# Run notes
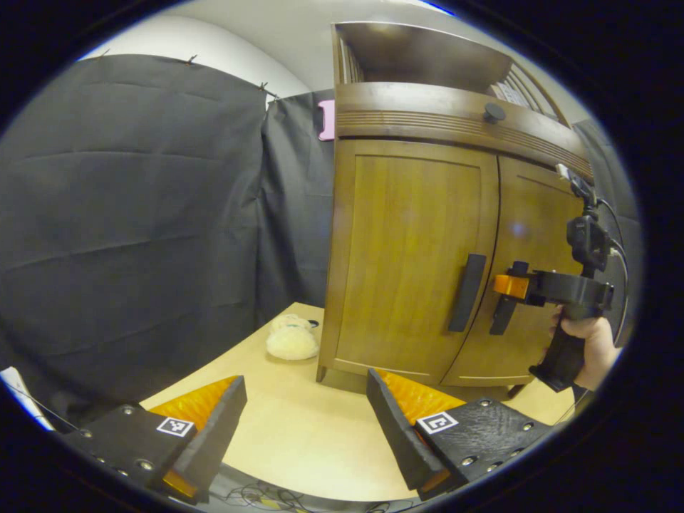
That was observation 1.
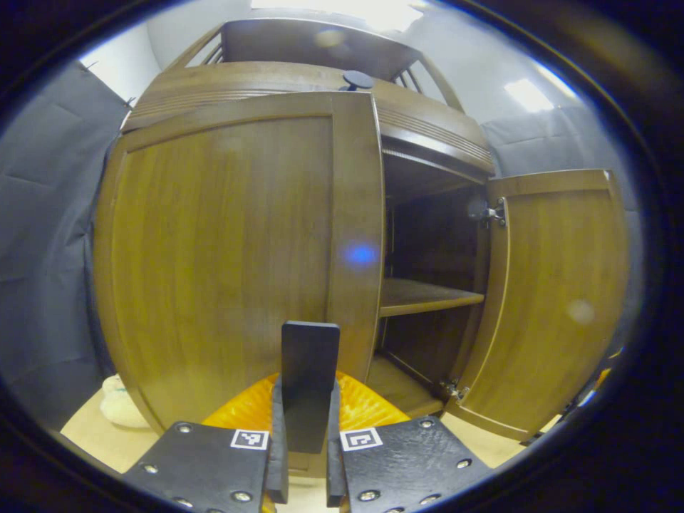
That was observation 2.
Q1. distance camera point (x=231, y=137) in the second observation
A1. Around 0.136 m.

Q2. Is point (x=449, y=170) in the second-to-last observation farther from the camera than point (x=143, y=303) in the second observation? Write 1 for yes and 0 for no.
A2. 1

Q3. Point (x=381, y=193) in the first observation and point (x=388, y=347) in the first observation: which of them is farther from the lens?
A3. Point (x=388, y=347) in the first observation.

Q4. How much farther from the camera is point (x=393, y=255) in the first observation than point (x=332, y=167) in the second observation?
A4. 0.088 m.

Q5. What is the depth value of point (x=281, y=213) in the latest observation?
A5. Around 0.145 m.

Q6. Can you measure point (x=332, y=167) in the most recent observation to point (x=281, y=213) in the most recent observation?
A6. Around 0.052 m.

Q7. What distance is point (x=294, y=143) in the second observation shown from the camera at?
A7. Around 0.144 m.

